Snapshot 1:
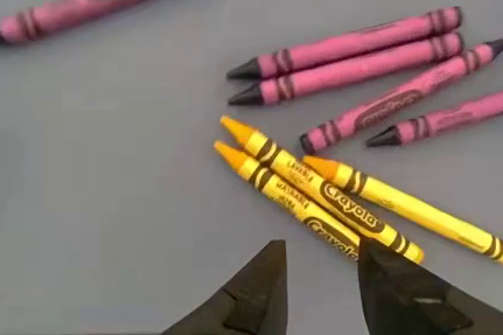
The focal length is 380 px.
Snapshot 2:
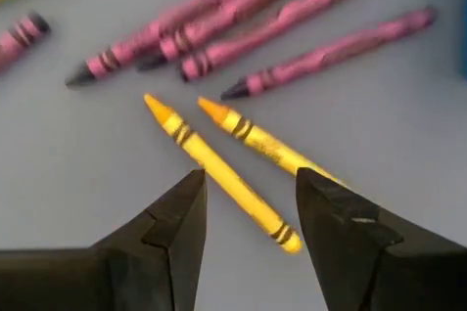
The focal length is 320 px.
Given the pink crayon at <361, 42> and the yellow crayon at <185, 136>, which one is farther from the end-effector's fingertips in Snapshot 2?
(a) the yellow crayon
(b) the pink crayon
b
